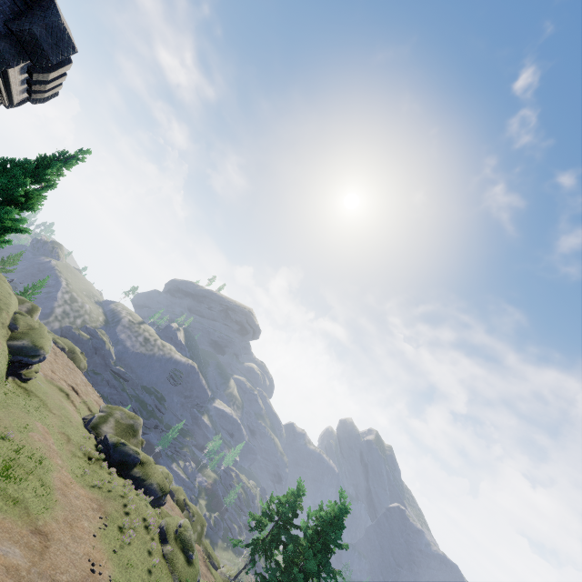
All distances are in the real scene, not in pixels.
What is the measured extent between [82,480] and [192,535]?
11.6 meters

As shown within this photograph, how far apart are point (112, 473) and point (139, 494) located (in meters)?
4.52

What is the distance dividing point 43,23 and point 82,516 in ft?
100

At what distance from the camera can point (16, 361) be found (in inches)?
1430

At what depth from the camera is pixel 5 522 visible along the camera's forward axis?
1692cm

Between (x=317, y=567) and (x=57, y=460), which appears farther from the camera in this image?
(x=57, y=460)

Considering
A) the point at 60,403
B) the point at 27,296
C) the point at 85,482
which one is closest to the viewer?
the point at 85,482

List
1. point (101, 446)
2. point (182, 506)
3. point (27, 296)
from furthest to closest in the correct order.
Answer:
point (27, 296)
point (182, 506)
point (101, 446)

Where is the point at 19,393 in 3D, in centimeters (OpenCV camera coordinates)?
(-3291, 1240, 3528)

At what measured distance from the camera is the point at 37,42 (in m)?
11.3

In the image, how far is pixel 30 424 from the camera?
28859 mm

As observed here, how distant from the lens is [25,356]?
121 ft

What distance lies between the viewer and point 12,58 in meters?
11.3

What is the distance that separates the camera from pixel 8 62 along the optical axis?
11328mm

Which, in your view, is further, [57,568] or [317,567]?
[317,567]

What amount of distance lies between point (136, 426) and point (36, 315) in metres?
25.5

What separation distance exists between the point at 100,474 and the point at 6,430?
10.7 meters

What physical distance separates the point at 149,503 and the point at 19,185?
113 ft

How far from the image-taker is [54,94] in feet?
63.7

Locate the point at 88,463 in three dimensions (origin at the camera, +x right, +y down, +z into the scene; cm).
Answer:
(-2234, 1902, 3212)

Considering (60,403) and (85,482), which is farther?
(60,403)

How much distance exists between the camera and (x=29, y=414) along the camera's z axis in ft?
100

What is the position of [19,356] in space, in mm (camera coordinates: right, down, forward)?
(-33902, 8121, 36344)
